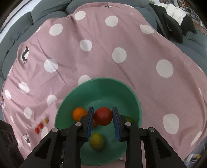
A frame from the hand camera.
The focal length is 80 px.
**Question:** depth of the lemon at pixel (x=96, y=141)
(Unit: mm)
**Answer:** 151 millimeters from the camera.

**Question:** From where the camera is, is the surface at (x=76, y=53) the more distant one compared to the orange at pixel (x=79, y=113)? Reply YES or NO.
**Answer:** YES.

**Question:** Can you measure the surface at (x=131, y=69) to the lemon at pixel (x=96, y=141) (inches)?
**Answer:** They're about 10.5 inches apart.

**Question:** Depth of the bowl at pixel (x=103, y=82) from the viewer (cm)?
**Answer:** It's roughly 21.2 centimeters from the lens.

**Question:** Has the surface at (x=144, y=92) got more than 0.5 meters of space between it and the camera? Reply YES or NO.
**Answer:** NO.

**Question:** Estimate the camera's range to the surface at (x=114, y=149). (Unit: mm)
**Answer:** The surface at (x=114, y=149) sits about 147 millimeters away.

